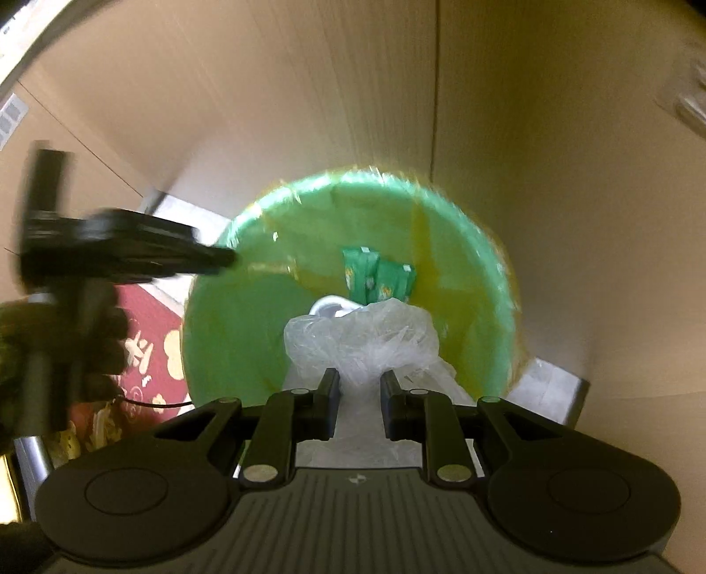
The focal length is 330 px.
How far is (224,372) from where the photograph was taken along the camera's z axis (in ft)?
1.18

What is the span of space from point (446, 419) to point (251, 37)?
31.2cm

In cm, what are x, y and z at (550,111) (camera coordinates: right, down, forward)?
(12.3, -12.0, 15.9)

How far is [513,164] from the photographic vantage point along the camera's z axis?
22.6cm

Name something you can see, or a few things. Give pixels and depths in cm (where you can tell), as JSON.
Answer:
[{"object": "green-lined bin", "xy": [229, 317], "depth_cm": 36.4}, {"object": "crumpled clear plastic bag", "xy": [362, 340]}]

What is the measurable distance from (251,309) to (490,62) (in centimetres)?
35.0

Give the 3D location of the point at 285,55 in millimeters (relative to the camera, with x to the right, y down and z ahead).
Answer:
(-63, -210, 222)

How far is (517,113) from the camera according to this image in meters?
0.18

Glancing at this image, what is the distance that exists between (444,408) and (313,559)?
6.0 centimetres

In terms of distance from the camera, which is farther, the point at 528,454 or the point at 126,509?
the point at 528,454

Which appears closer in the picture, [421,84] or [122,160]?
[421,84]

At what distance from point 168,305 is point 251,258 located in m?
0.73

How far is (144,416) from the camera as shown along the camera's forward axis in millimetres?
828

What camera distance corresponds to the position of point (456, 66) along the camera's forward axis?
0.17 m

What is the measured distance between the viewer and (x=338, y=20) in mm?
168

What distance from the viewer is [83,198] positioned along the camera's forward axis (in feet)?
2.50

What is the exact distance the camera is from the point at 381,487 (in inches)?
2.10

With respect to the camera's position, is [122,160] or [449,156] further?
[122,160]
